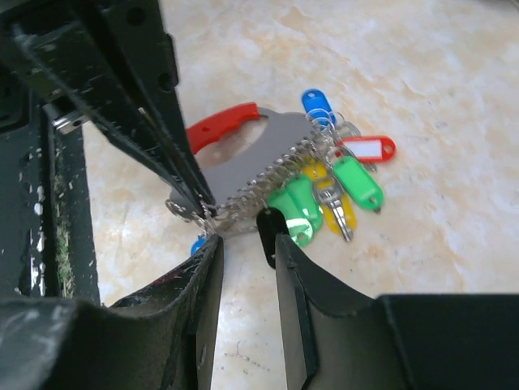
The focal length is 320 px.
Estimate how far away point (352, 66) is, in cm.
30.8
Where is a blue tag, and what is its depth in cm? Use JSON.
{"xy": [314, 101], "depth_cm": 28.7}
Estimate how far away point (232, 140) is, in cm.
28.6
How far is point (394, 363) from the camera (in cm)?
3.5
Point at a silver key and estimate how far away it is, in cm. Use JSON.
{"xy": [328, 195], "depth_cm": 24.9}
